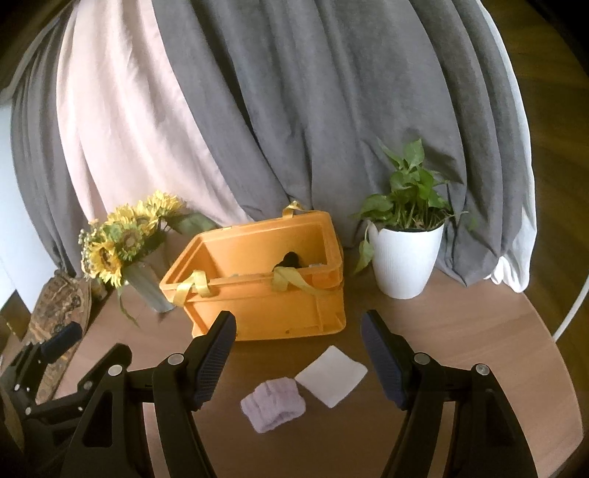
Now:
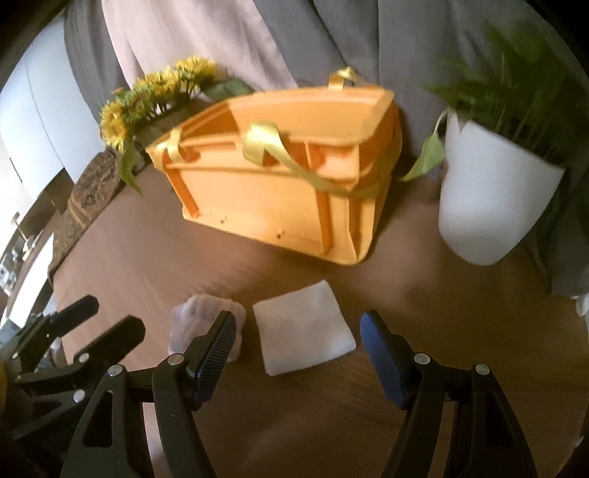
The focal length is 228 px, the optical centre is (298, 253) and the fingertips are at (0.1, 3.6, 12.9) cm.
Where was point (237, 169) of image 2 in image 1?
[255, 297]
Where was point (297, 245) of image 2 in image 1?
[303, 333]
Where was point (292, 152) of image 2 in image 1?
[306, 281]
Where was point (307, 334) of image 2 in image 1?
[337, 376]
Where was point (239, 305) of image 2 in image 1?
[291, 379]
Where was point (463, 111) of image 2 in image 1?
[379, 223]
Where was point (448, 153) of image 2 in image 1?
[374, 248]
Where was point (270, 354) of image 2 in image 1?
[323, 396]
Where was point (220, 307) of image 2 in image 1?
[286, 383]
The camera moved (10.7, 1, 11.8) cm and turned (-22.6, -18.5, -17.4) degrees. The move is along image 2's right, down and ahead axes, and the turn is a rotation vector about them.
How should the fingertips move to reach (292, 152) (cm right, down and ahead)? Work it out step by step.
Same point in image 1: (306, 281)
Lens distortion: small
With the camera's turn undone = (306, 281) rotated by (22.6, 18.5, 17.4) degrees = (389, 202)
Parallax in x = 389 - 292 = 97 px
Pixels from centre = 389 - 298 = 91 px
Depth = (focal length * move right - pixels from centre * move ahead) / parallax = (228 * 10.7 - 91 * 11.8) / 97 = (2439.6 - 1073.8) / 97 = 1365.8 / 97 = 14.1 cm
Right of the camera: about -0.4 cm
Down from the camera: about -6.7 cm
From the fingertips = (right, down, depth) - fingertips = (-0.4, -6.7, 14.1) - (0.1, 3.6, 12.9) = (-0.5, -10.3, 1.2) cm
If I closed now, would that point be between the fingertips? no
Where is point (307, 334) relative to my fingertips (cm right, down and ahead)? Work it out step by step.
Same point in image 1: (337, 376)
Lens distortion: noticeable, but triangulation still works here
With the camera's turn undone = (337, 376) rotated by (22.6, 18.5, 17.4) degrees = (383, 298)
Parallax in x = 383 - 307 = 76 px
Pixels from centre = 383 - 298 = 85 px
Depth = (focal length * move right - pixels from centre * move ahead) / parallax = (228 * 10.7 - 85 * 11.8) / 76 = (2439.6 - 1003) / 76 = 1436.6 / 76 = 18.9 cm
Right of the camera: about 0.8 cm
Down from the camera: about 7.0 cm
From the fingertips = (right, down, depth) - fingertips = (0.8, 7.0, 18.9) - (0.1, 3.6, 12.9) = (0.7, 3.4, 6.0) cm
If I closed now, would that point be between the fingertips? no
